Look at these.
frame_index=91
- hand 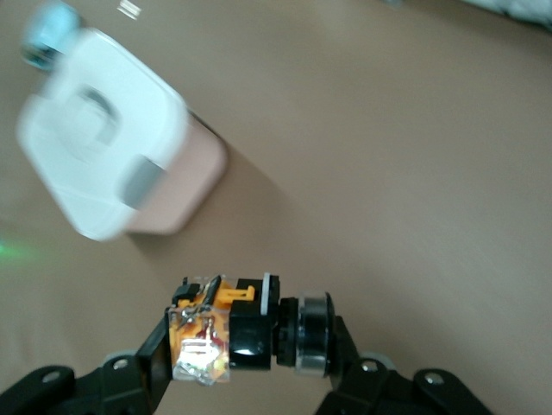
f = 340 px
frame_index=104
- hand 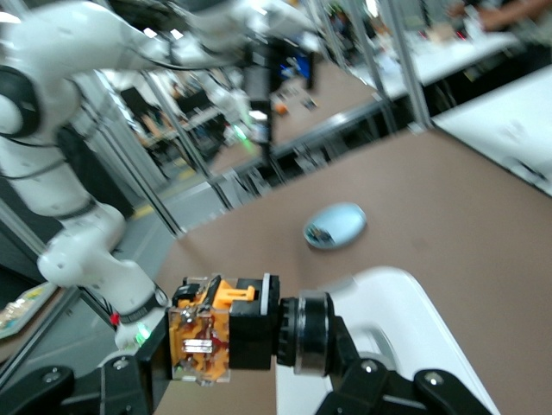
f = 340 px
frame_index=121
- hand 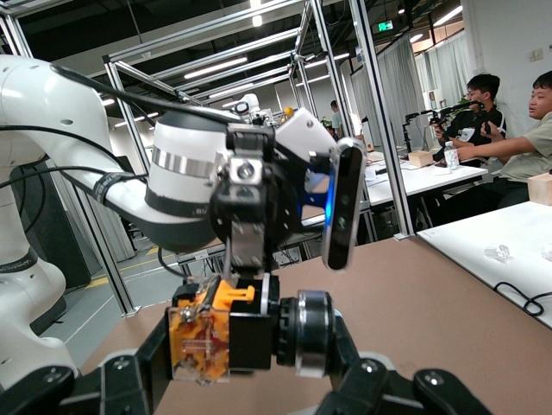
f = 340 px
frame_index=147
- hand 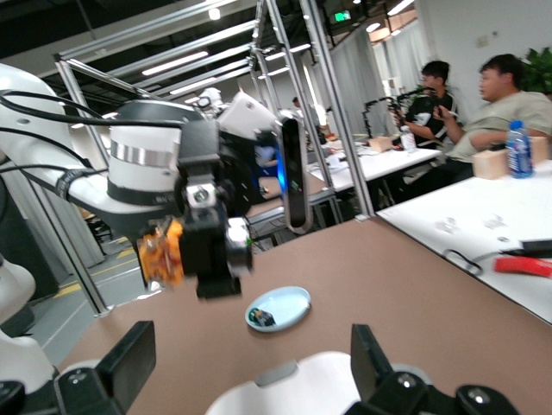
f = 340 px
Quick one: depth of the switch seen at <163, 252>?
10.2 inches
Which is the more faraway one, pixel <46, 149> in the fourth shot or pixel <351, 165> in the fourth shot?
Pixel <351, 165> in the fourth shot
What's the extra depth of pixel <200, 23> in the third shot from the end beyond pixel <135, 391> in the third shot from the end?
16.1 inches
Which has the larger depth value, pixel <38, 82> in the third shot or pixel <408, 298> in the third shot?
Pixel <408, 298> in the third shot
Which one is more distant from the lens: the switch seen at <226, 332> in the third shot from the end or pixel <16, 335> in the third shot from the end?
Pixel <16, 335> in the third shot from the end
